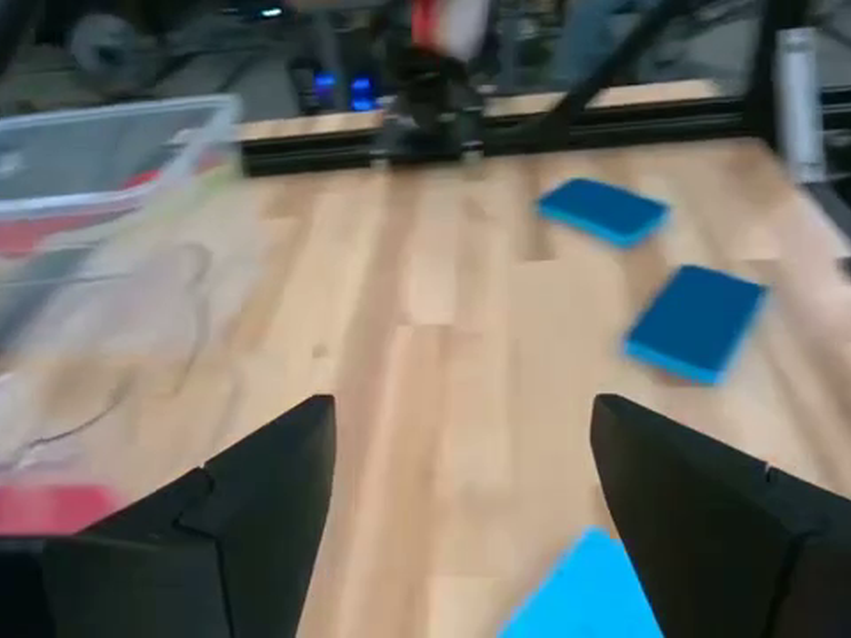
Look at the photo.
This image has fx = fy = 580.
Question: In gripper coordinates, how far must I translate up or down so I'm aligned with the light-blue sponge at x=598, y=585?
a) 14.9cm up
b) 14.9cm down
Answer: b) 14.9cm down

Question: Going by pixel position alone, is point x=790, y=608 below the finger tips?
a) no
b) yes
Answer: b) yes

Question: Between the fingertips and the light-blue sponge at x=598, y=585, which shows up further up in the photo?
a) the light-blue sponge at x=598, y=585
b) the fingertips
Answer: b) the fingertips

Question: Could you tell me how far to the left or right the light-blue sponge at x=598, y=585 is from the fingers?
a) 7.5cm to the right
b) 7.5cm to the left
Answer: a) 7.5cm to the right

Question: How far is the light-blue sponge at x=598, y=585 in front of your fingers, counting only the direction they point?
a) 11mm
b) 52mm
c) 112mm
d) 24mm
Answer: c) 112mm

